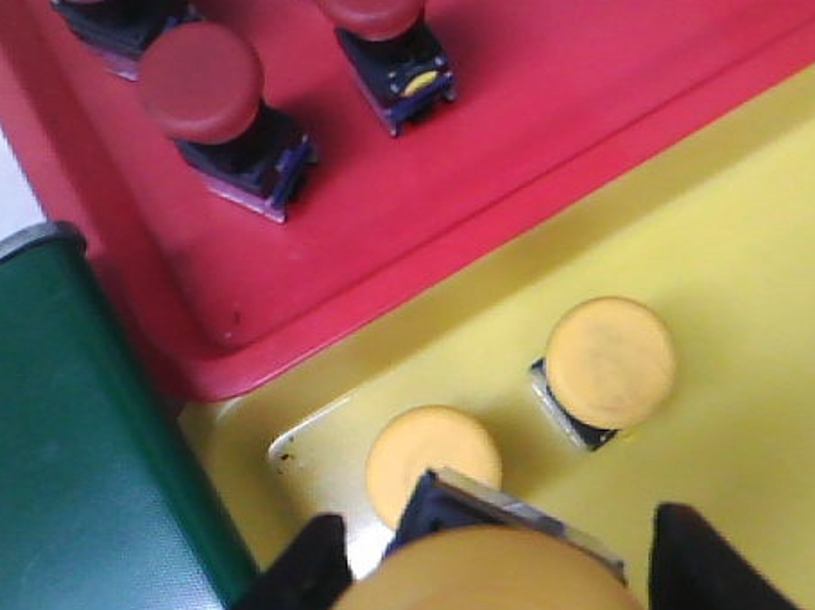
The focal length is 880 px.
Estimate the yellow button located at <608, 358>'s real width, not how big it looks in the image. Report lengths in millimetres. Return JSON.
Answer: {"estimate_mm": 38}
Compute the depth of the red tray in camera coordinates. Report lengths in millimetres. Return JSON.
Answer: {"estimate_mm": 351}
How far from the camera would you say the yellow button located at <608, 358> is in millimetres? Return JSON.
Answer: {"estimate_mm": 251}
